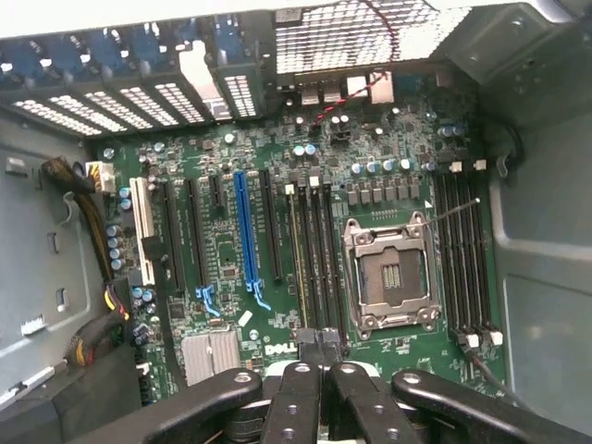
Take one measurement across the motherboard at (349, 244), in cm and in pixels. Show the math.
Physical size ≈ 32.1 cm
Edge pixels: (112, 266), (490, 231)
Apparent size = √((490 - 112)² + (266 - 231)²) = 380 px
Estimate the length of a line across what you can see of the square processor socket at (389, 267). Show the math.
Physical size ≈ 8.5 cm
Edge pixels: (385, 226), (396, 326)
Apparent size = √((396 - 385)² + (326 - 226)²) = 101 px
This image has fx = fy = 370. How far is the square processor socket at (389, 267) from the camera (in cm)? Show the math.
Depth = focal length · physical size / apparent size = 370 · 8.5 / 101 = 31.1 cm
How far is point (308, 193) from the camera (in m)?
0.306
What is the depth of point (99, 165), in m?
0.280
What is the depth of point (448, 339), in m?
0.315
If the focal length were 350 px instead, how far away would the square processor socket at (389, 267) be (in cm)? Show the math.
Depth = focal length · physical size / apparent size = 350 · 8.5 / 101 = 29.5 cm
